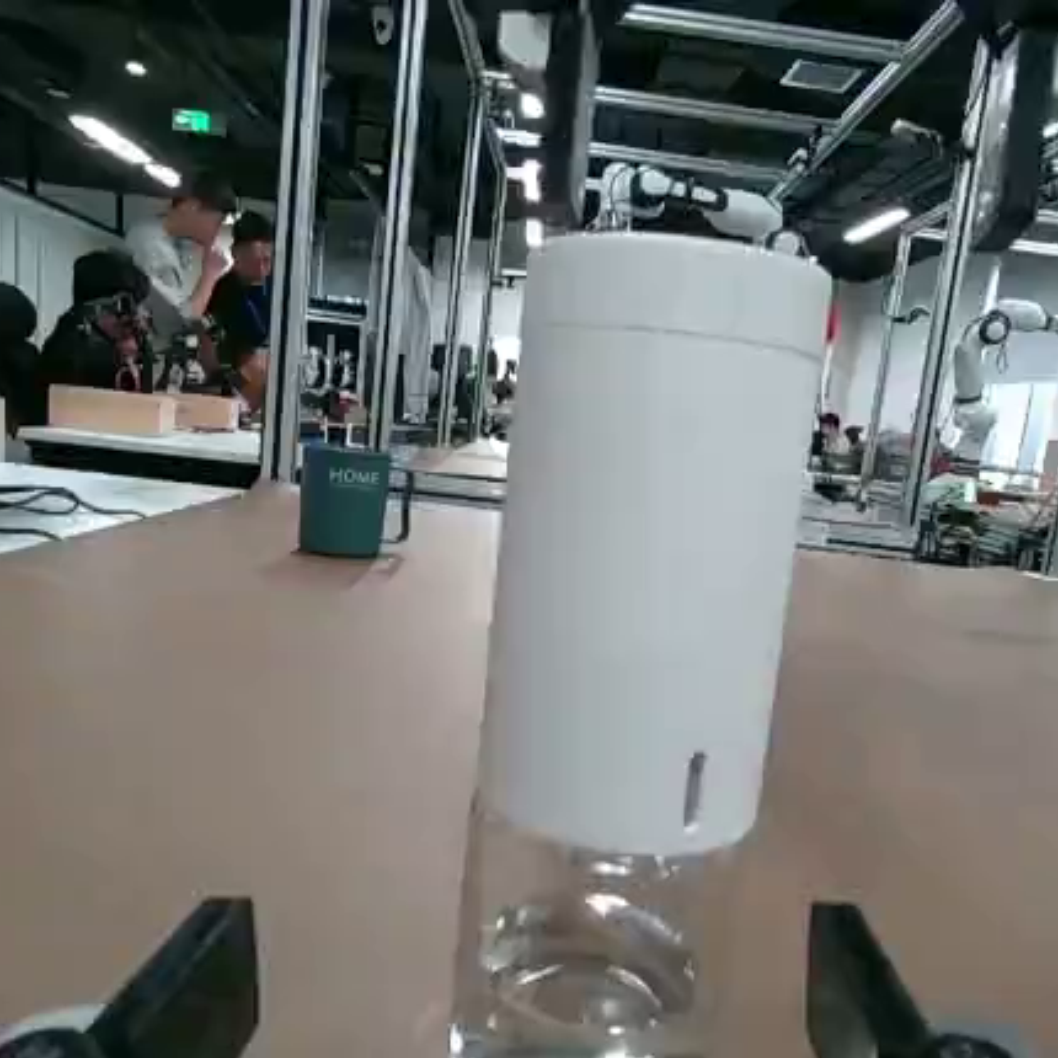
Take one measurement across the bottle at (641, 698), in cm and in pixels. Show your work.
Physical size ≈ 5.4 cm
Opposite edges: (487, 682), (769, 712)
Size in the image = √((769 - 487)² + (712 - 682)²) = 284 px
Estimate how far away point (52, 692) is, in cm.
43.4
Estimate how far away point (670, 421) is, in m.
0.16
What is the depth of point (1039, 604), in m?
1.12
